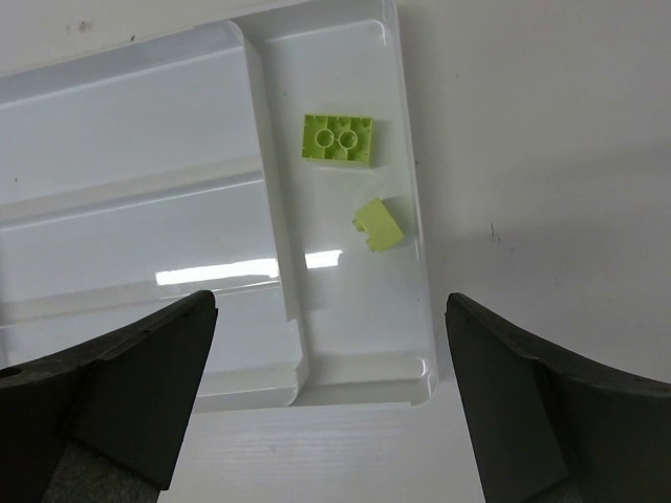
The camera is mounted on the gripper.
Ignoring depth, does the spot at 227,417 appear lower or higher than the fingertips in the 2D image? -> lower
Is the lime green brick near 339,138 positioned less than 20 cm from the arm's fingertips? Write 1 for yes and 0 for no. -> 1
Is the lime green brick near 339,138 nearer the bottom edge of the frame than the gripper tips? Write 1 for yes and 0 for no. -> 0
